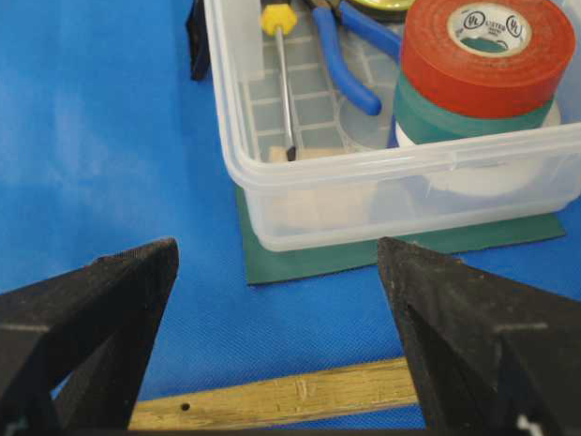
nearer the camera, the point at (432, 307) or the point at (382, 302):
point at (432, 307)
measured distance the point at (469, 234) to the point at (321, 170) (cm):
10.7
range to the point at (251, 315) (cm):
28.7
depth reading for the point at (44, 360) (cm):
8.6
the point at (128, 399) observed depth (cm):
12.2
